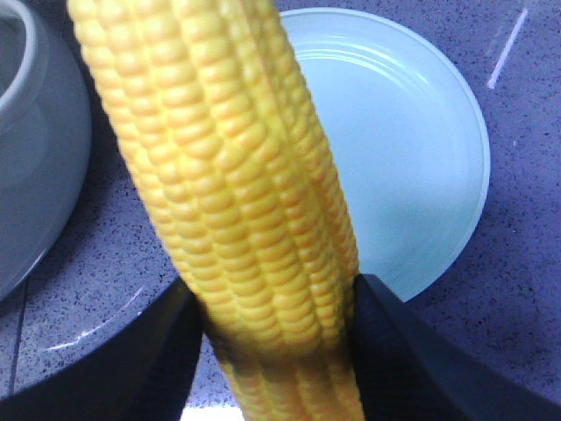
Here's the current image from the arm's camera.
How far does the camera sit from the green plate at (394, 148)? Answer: 26.3 cm
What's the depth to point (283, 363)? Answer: 10.6 cm
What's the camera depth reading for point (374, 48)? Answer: 27.3 cm
